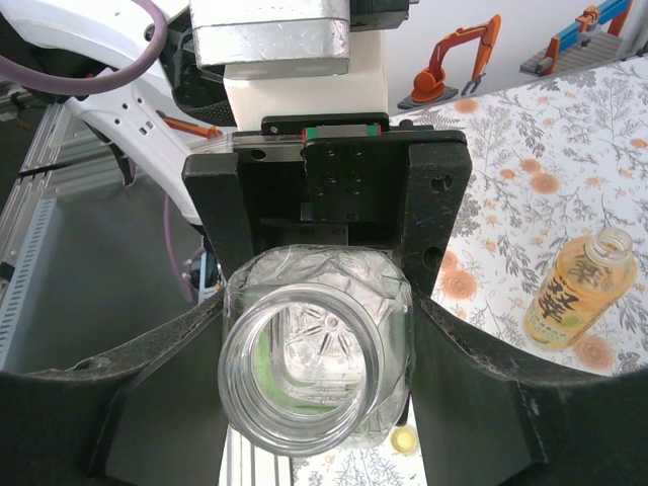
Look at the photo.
Compare the depth of the yellow cap at column 404, row 439 and the spot at column 516, row 225; which is closer to the camera?
yellow cap at column 404, row 439
Is the spot at column 249, row 63 at less than 20 centimetres from the camera? (Y/N)
Y
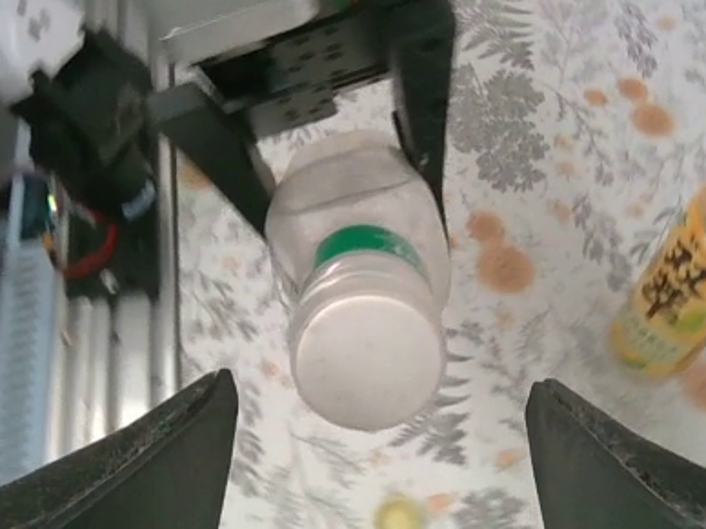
Compare the depth of the whitish cap at column 368, row 364 and the spot at column 543, row 15; which is closer to the camera?
whitish cap at column 368, row 364
Is the spot at column 224, row 340 at less than 30 centimetres from the camera? (Y/N)
N
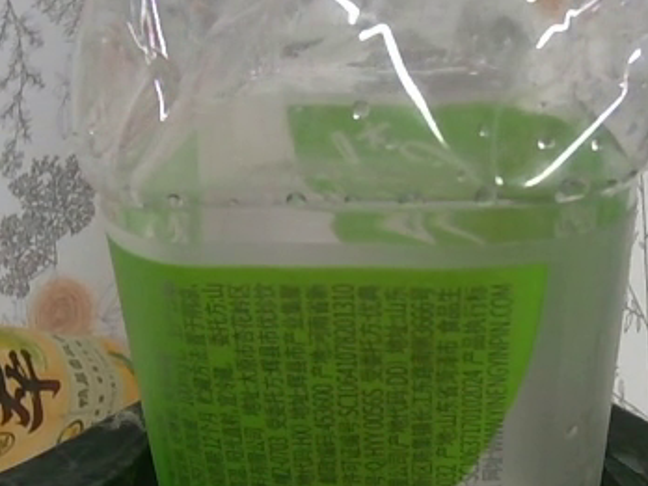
Compare the depth of the spot at column 501, row 472 and the spot at column 38, row 41; which is closer to the camera?
spot at column 501, row 472
Is the green-label bottle at column 384, row 283 at less than 10 centimetres from the camera? (Y/N)
Y
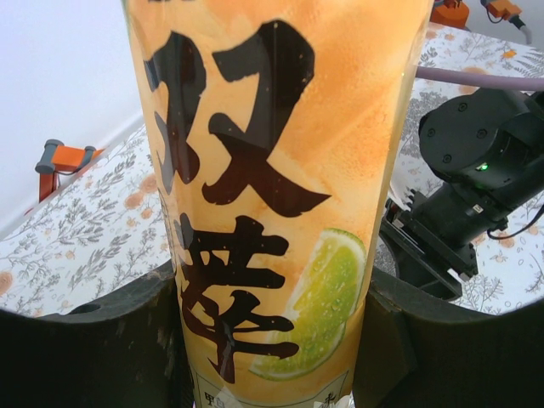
Compare the depth of the spot at column 422, row 303 and the spot at column 503, row 18; which is closer to the camera?
spot at column 422, row 303
Is the yellow-orange label at column 272, row 154 at less than 3.4 centimetres from the camera? (Y/N)
N
